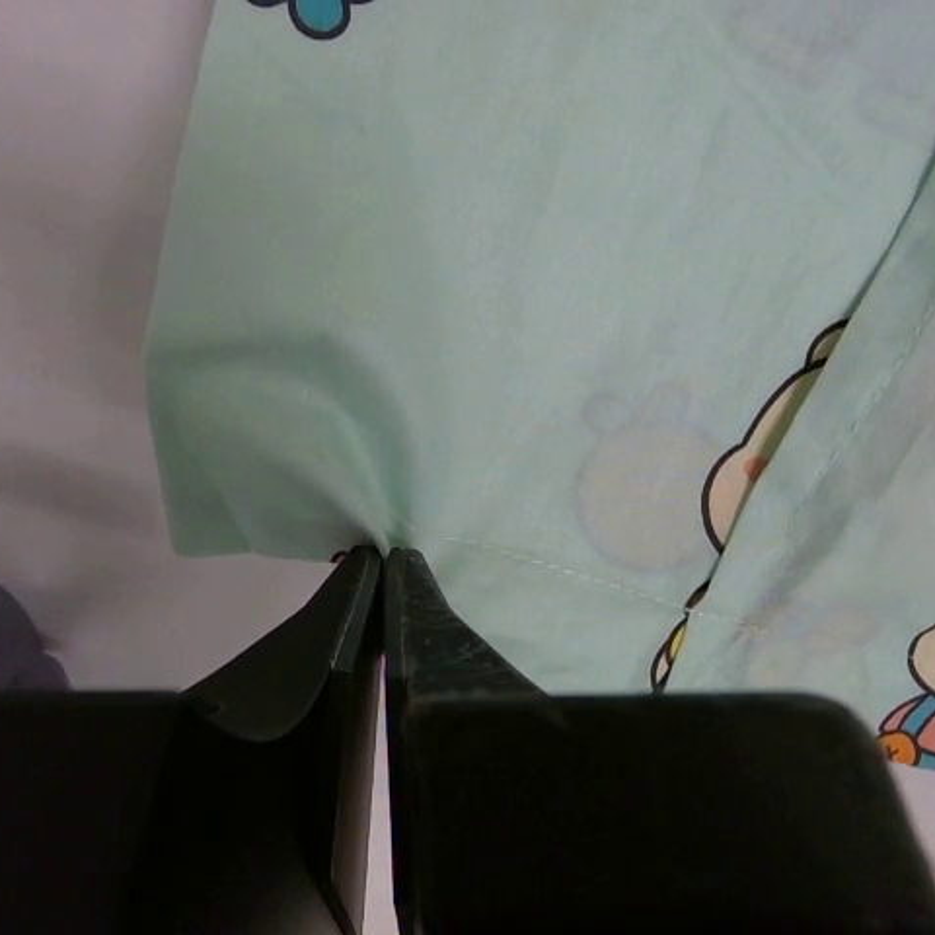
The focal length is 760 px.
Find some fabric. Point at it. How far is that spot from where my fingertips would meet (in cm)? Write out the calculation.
Where the fingertips would meet: at (382, 561), depth ≈ 14.9 cm
Fabric: at (517, 271), depth ≈ 15.0 cm
Ahead = object depth - fingertip depth = 15.0 - 14.9 = 0.1 cm
Right of the fingertips ≈ 2.6 cm
Down from the fingertips ≈ -5.7 cm
Straight-line distance = sqrt(ahead^2 + right^2 + down^2) = sqrt(0.1^2 + 2.6^2 + (-5.7)^2) = 6.3 cm
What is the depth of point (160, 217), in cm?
14.9
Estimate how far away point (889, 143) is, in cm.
13.8
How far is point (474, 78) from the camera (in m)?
0.137
